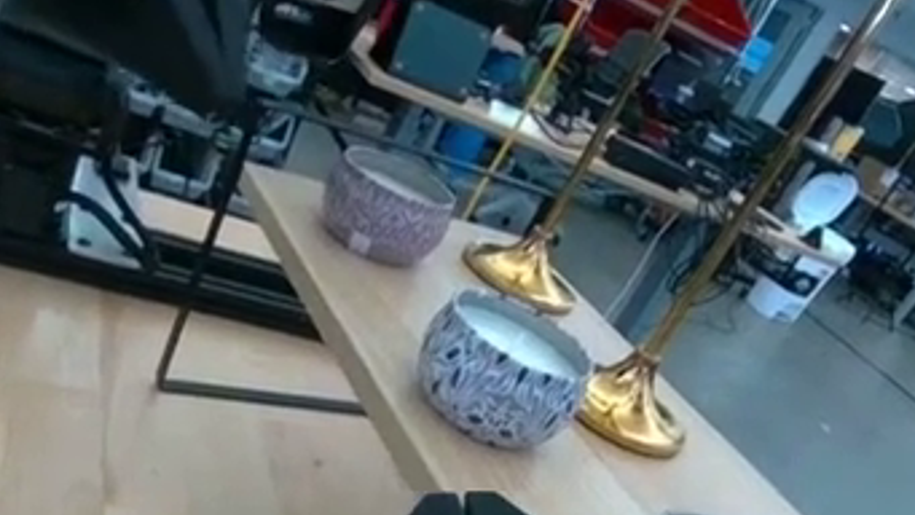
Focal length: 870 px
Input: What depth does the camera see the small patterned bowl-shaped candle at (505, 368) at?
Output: 289 millimetres.
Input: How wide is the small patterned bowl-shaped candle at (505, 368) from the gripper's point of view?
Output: 59 millimetres.
